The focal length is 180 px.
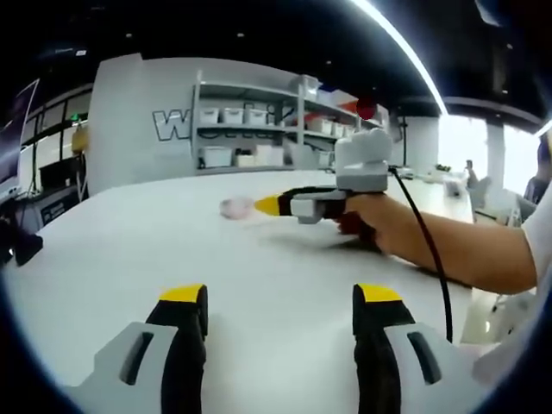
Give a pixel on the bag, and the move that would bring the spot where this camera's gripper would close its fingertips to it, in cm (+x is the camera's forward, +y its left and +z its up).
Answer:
(235, 207), offset (21.3, 8.0, 4.9)

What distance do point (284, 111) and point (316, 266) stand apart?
131.70 inches

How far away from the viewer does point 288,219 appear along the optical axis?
0.333m

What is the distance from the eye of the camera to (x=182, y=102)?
6.856 feet

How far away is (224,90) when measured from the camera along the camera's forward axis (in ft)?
6.676

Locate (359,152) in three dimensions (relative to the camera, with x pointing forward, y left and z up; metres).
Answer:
(0.193, -0.092, 0.063)

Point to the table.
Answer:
(121,259)

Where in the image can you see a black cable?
(435, 250)

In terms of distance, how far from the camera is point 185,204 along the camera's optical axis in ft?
1.345

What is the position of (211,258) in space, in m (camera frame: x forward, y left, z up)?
(0.200, 0.079, -0.061)

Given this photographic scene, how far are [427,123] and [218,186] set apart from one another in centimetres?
529.0

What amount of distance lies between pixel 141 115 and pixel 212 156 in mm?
1292

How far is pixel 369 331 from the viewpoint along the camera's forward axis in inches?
2.38

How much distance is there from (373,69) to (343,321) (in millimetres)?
4186

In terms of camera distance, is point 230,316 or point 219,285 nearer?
point 230,316

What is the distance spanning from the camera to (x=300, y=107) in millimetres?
2471

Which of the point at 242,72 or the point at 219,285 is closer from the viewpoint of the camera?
the point at 219,285

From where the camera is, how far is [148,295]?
124 mm

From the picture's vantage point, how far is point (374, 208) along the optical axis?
196mm

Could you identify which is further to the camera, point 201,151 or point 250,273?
point 201,151
